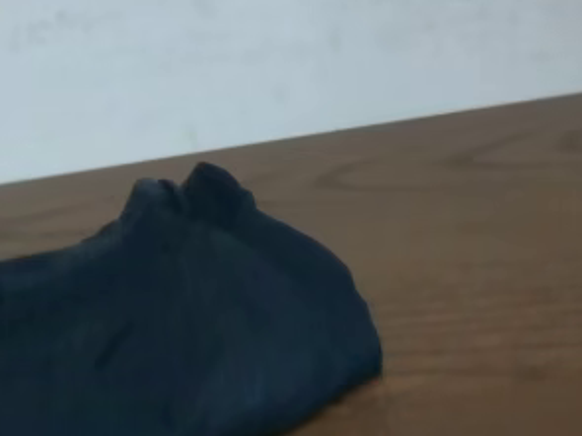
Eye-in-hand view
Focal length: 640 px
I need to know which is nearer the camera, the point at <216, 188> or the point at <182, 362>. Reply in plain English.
The closer one is the point at <182, 362>.
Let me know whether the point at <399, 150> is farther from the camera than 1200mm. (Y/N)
N.
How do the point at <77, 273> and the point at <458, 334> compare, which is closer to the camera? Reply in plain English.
The point at <458, 334> is closer.
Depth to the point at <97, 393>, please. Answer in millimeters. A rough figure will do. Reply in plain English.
The point at <97, 393> sits about 291mm away.
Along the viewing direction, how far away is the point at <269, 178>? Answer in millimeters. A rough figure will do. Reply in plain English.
Maybe 551mm.
